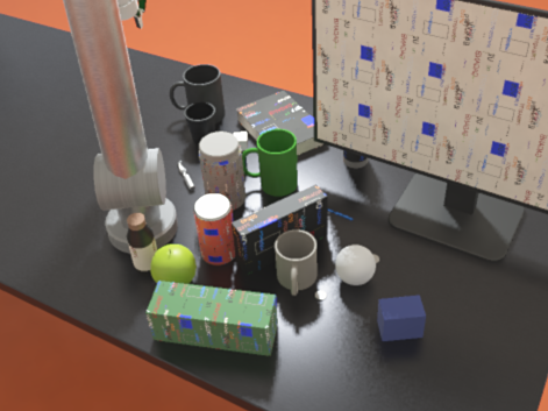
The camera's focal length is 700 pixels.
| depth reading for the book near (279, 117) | 153 cm |
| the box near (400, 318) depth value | 111 cm |
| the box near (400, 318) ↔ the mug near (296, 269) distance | 19 cm |
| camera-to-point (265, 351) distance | 113 cm |
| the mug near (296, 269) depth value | 118 cm |
